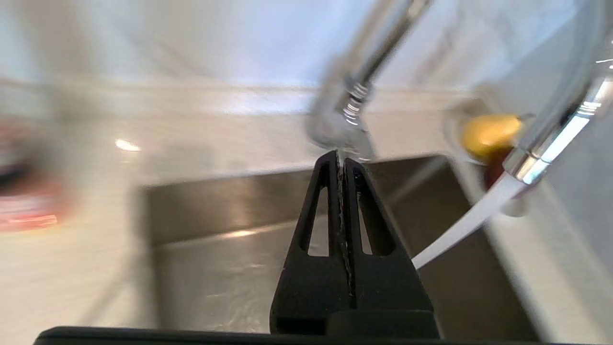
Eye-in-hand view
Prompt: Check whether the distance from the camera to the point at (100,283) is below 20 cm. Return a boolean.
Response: False

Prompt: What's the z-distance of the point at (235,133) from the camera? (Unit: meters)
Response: Around 0.422 m.

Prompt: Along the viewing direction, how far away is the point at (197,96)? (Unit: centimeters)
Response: Around 38.7 cm.

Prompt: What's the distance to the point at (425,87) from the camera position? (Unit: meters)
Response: Around 0.536 m.

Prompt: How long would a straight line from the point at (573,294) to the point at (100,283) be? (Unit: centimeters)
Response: Around 65.4 cm.

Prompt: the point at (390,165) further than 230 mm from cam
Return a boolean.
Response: True

